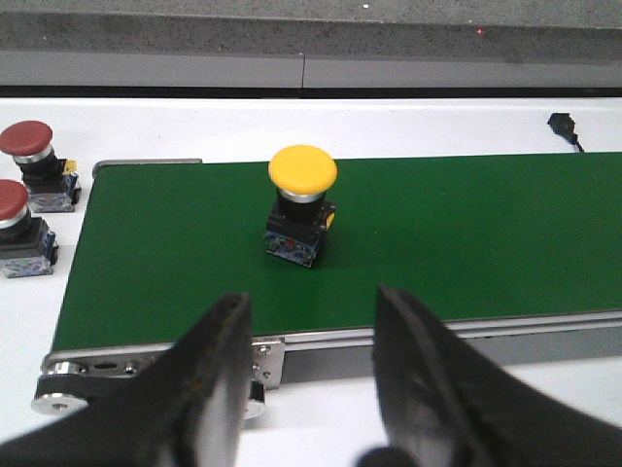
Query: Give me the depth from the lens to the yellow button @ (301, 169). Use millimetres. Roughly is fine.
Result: approximately 259 mm
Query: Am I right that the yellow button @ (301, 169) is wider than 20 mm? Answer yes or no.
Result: yes
